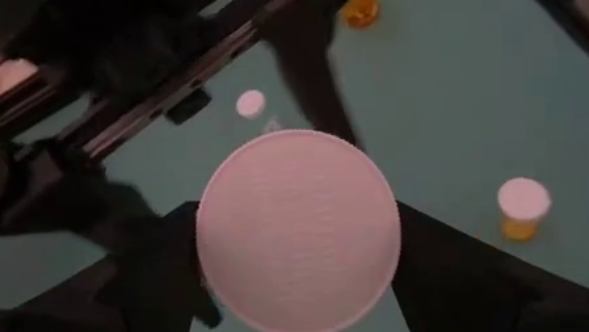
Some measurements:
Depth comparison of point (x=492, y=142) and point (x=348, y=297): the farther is point (x=492, y=142).
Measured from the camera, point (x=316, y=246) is 9.3 cm away.
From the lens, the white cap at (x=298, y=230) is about 9.3 cm away.
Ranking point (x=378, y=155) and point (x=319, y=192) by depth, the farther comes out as point (x=378, y=155).
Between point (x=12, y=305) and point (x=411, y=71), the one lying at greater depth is point (x=12, y=305).
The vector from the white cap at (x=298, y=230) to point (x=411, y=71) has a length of 34.2 cm.
